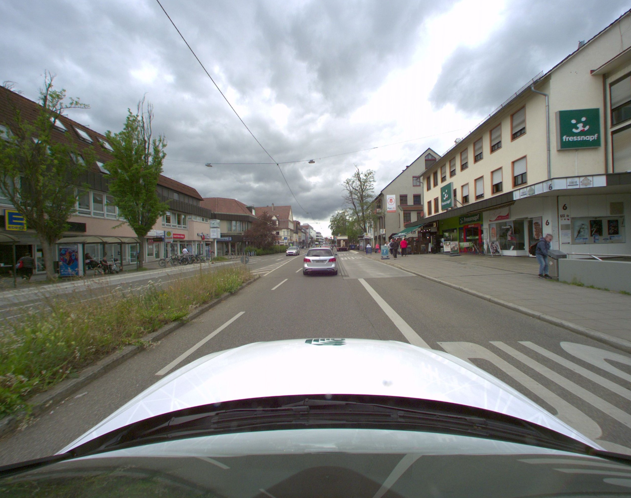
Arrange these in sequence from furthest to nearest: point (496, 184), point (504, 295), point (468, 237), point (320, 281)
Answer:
point (468, 237) > point (496, 184) > point (320, 281) > point (504, 295)

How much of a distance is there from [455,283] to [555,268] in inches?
120

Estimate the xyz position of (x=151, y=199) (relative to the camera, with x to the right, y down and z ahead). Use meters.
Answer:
(-13.53, -4.09, 20.54)

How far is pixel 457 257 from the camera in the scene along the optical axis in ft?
56.8

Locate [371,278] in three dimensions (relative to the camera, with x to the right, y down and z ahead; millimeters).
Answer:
(2571, 1316, 11158)

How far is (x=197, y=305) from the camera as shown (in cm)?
584

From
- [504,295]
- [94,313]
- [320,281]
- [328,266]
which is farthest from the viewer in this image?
[328,266]

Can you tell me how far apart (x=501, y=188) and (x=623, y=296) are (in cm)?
1389

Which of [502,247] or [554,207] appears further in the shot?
[502,247]

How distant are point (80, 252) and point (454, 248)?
26.2 metres

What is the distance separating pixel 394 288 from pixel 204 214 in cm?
4059

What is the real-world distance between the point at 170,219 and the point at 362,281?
41354 mm

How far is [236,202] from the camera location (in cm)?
5263

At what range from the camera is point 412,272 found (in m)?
12.2

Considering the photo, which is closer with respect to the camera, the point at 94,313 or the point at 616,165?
the point at 94,313

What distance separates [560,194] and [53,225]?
2800 cm

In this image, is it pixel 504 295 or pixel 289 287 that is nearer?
pixel 504 295

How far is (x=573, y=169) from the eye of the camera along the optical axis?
1249 cm

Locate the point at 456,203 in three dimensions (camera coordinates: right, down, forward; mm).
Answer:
(13550, -4286, 23092)

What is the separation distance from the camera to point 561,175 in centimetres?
1256

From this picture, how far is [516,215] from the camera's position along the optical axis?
14871 mm

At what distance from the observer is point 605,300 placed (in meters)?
5.37

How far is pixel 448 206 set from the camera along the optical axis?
20340mm
